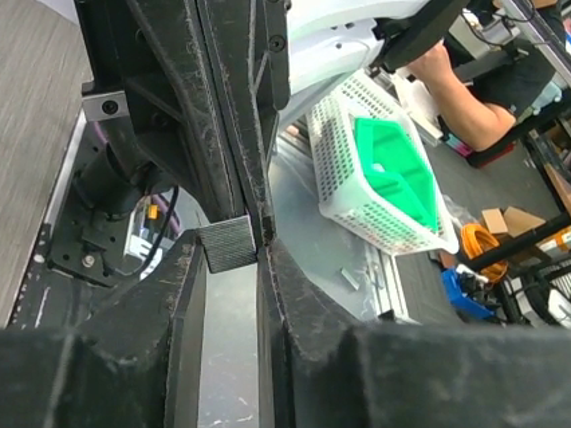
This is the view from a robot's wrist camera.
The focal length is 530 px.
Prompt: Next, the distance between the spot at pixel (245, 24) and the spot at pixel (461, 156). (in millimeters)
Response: 4383mm

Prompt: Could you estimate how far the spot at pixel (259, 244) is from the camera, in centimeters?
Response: 13.2cm

